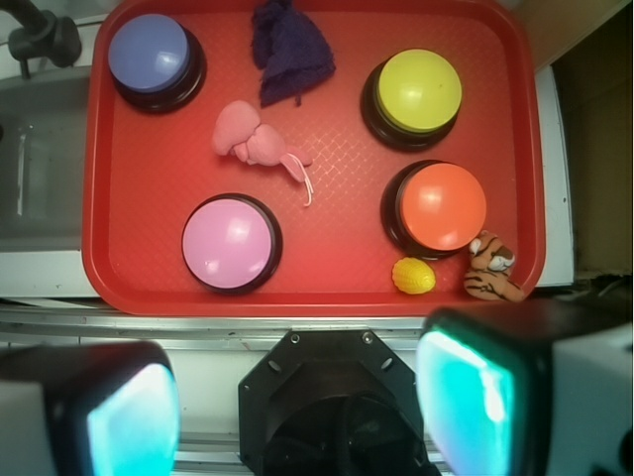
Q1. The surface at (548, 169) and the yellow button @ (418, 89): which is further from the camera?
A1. surface at (548, 169)

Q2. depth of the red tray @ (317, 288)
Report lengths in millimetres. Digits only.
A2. 285

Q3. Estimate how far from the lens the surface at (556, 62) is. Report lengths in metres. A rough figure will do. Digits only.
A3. 0.31

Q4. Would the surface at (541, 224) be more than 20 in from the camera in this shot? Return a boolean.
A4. false

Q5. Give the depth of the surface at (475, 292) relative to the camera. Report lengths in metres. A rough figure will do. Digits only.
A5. 0.27

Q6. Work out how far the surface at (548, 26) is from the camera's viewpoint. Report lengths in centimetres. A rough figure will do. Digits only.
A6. 26

